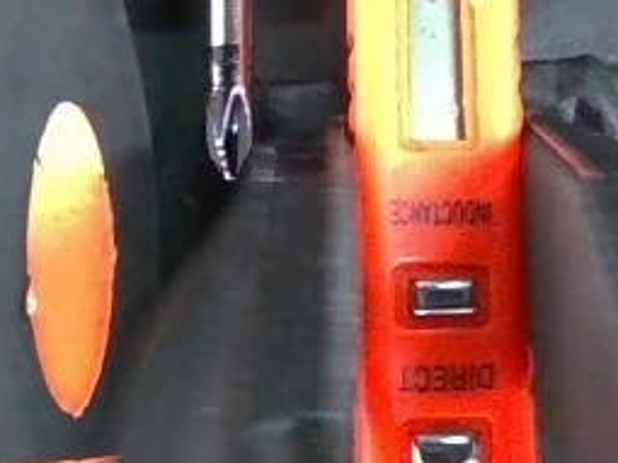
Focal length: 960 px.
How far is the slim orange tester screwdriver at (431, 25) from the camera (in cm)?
9.2
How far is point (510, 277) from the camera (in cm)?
9.0
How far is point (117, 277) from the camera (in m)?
0.095
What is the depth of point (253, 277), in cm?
7.3
